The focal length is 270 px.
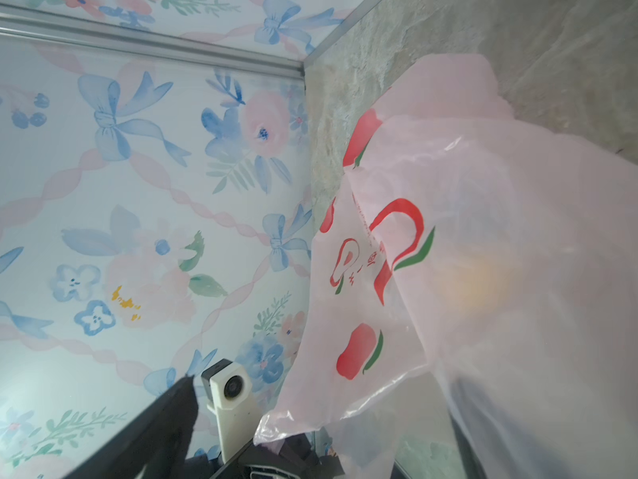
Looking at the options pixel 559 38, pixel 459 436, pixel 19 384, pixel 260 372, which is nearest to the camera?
pixel 459 436

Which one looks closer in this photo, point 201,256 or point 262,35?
point 262,35

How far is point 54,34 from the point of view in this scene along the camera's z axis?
45.3 centimetres

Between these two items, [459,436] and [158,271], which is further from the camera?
[158,271]

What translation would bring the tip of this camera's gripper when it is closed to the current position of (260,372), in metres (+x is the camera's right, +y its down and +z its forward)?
(-0.156, 0.280, 0.622)

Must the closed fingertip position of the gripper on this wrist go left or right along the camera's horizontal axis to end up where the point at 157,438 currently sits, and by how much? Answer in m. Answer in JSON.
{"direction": "left", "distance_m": 0.044}

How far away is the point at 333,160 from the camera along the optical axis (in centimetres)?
54.5

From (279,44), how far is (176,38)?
196mm

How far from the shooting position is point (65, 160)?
487mm

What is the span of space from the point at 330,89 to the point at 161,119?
346mm

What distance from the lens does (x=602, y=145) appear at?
20.5cm

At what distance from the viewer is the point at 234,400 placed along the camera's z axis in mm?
268

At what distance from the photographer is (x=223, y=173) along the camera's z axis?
2.031 ft

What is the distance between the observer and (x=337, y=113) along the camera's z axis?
0.511 meters

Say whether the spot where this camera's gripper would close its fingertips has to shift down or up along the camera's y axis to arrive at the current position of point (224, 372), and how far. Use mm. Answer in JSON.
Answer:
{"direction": "down", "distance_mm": 75}

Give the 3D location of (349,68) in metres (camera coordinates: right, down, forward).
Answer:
(0.052, -0.279, 0.465)

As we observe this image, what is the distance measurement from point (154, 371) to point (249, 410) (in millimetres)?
426

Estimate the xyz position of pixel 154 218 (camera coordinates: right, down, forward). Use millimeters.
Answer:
(-339, -41, 560)

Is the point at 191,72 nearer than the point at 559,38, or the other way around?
the point at 559,38

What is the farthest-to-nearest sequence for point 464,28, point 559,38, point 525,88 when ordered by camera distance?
point 464,28 > point 525,88 > point 559,38

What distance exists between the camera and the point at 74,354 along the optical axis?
0.514 metres

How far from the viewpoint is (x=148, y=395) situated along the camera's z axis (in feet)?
1.920

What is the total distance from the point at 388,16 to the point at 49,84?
0.571 metres

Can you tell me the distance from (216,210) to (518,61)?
1.865 ft

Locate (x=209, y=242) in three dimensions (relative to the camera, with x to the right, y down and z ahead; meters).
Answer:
(-0.250, 0.007, 0.616)

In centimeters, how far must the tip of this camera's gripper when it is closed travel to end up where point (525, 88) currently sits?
30.3

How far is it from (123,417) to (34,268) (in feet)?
1.078
